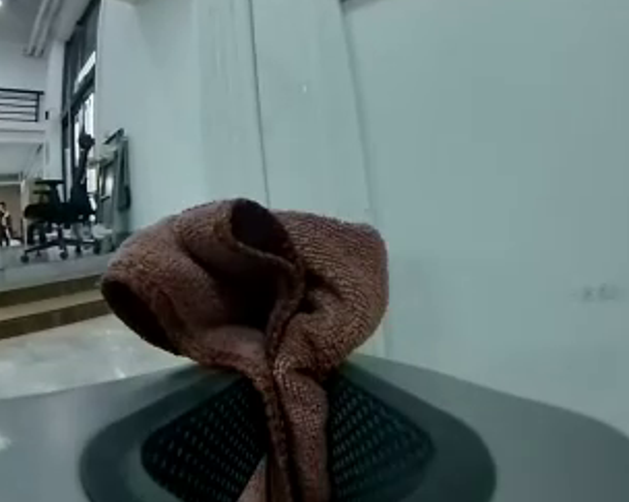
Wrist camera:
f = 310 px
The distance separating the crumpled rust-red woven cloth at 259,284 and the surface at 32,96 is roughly 7578 millimetres.
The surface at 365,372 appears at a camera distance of 93 millimetres.
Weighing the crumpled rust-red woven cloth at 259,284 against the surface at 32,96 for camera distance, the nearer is the crumpled rust-red woven cloth at 259,284.
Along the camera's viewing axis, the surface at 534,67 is 81 millimetres out.
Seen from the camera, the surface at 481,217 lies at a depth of 103 millimetres.
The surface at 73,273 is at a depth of 1798 millimetres.
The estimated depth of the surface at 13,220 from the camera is 4683 millimetres.
